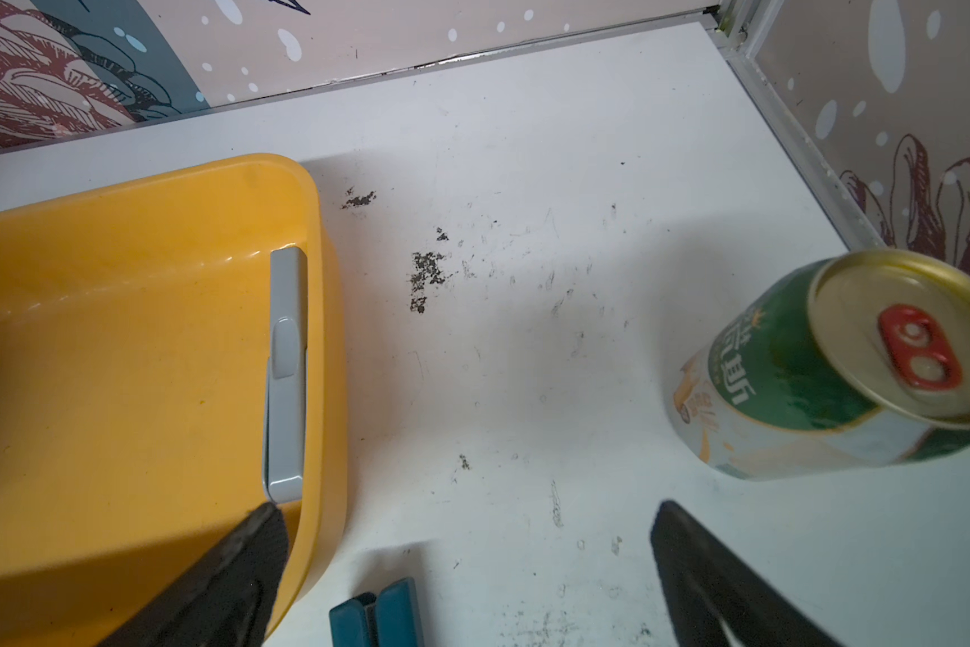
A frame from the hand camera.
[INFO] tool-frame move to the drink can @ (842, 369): right: 4 inches; up: 1 inch; forward: 1 inch
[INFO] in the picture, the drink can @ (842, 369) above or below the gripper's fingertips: above
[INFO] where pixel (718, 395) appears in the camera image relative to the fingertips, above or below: above
